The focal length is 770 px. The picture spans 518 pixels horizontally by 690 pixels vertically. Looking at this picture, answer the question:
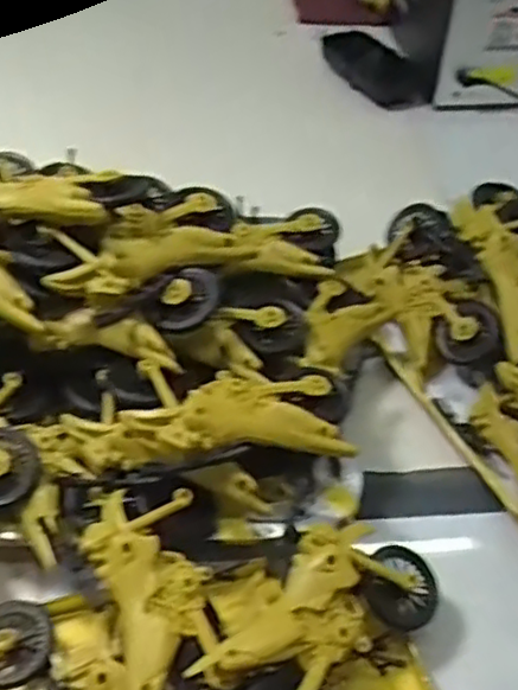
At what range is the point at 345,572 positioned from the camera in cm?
32.1

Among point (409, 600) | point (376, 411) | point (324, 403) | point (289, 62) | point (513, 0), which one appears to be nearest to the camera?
point (409, 600)

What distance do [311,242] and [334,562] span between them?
23.3 cm

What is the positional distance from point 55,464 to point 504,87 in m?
0.51

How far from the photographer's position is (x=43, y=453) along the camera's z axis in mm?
370

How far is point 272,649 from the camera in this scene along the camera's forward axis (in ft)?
0.96

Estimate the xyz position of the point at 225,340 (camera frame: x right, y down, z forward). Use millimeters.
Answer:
(-17, -2, 396)

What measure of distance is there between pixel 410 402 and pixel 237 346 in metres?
0.12

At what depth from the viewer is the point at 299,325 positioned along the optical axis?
42.1 centimetres

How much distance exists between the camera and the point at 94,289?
0.38 meters

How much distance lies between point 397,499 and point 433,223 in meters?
0.18

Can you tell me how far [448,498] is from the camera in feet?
1.35

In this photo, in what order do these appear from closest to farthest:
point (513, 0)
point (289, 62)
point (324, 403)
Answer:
point (324, 403) < point (513, 0) < point (289, 62)

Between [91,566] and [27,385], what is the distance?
4.62 inches

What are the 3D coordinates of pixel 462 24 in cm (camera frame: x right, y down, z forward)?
(16.7, -26.1, 65.5)

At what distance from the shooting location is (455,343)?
0.45m

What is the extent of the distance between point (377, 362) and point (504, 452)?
9.7 cm

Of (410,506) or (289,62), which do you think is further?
(289,62)

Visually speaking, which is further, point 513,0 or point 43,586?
point 513,0

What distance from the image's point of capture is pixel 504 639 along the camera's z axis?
1.143 ft

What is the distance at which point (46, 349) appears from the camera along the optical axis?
1.307ft

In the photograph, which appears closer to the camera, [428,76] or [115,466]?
[115,466]

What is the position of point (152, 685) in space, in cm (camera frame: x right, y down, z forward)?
(-4.2, 13.3, 29.1)
